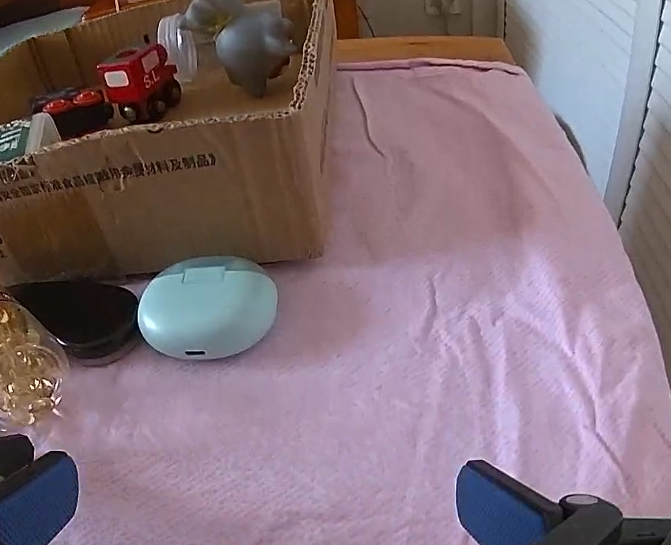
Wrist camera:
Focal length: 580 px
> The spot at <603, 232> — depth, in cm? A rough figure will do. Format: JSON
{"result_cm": 27}
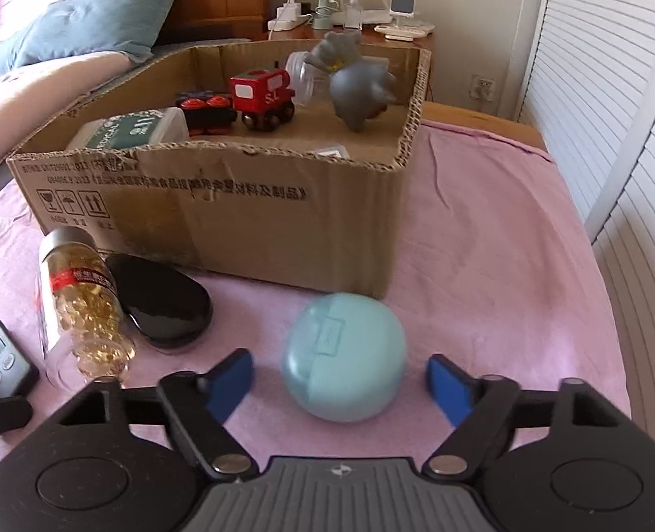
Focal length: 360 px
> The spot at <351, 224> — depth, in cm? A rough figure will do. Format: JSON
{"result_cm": 14}
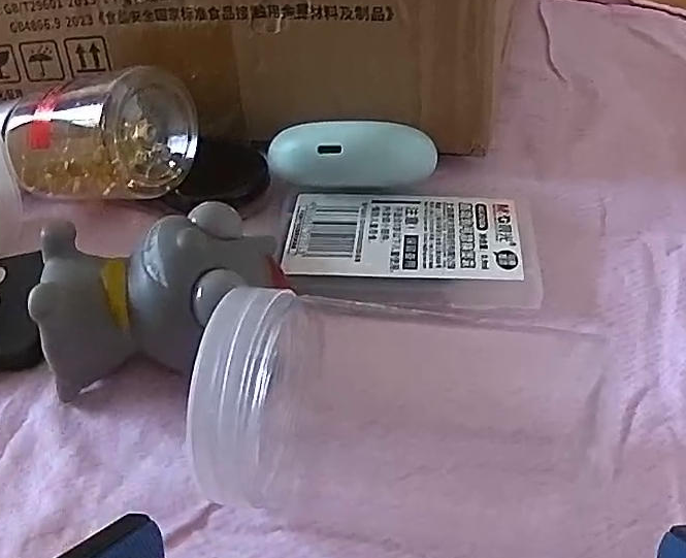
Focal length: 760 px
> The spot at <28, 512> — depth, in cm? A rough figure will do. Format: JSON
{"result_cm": 19}
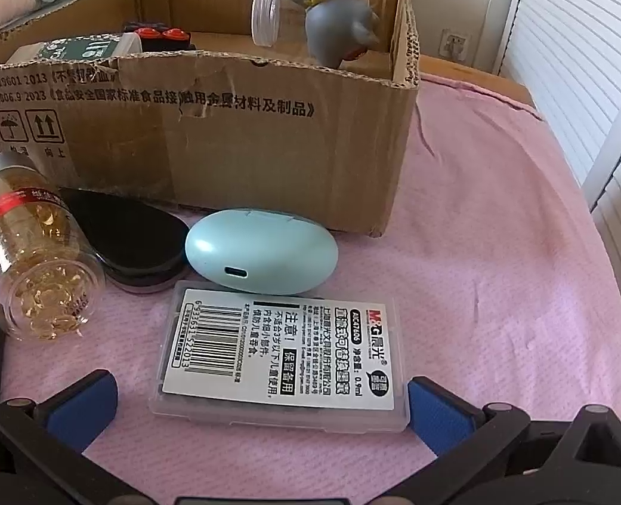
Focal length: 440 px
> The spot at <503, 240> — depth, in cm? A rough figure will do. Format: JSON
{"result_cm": 21}
